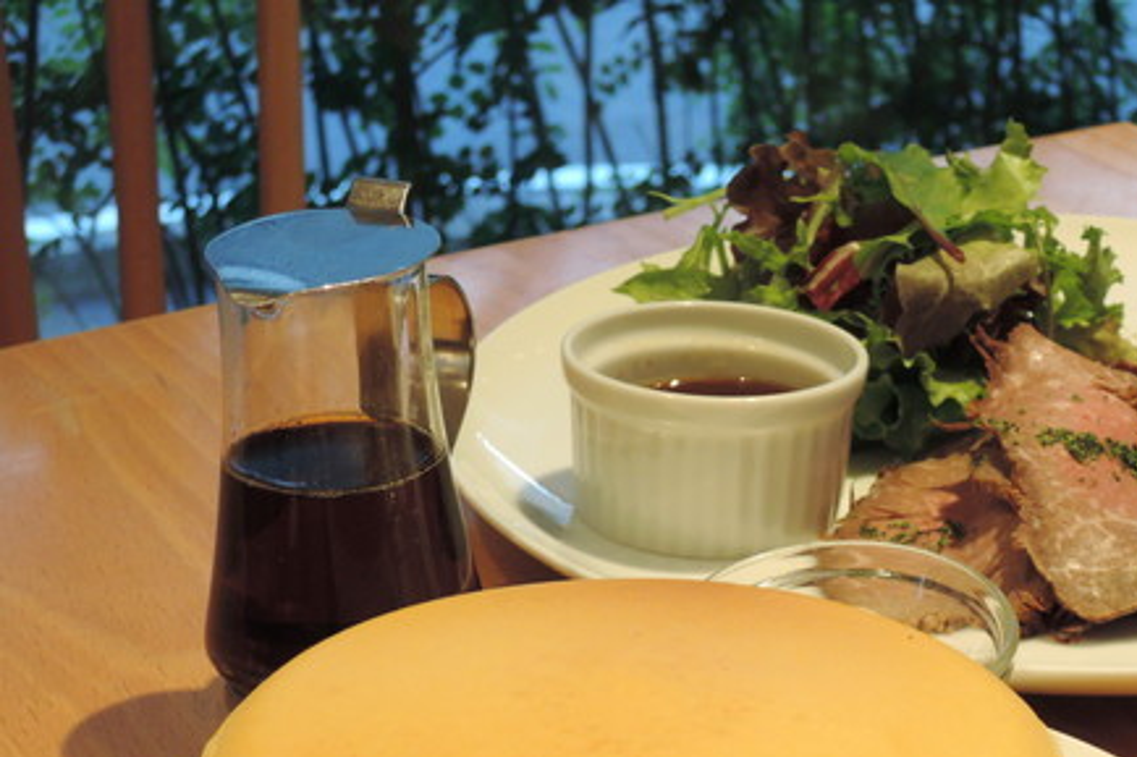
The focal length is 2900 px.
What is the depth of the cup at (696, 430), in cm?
66.5
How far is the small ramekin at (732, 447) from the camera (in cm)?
66.5
